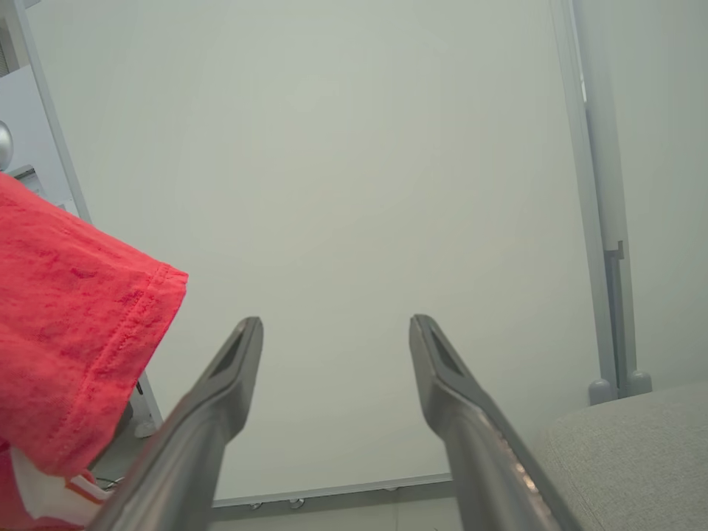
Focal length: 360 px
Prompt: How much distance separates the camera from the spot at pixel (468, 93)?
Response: Maybe 25.0in.

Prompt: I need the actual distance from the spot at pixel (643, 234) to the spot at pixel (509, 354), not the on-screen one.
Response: About 12.4in.

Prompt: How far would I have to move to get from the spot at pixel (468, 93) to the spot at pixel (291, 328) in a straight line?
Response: Estimated: 21.4in.

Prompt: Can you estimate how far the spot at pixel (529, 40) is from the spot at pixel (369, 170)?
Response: About 13.3in apart.

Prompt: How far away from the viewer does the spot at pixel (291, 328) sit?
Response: The depth is 28.9in.

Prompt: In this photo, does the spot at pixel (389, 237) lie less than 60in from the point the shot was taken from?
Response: yes

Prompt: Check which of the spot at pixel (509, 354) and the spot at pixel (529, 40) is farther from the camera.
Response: I'd go with the spot at pixel (509, 354).

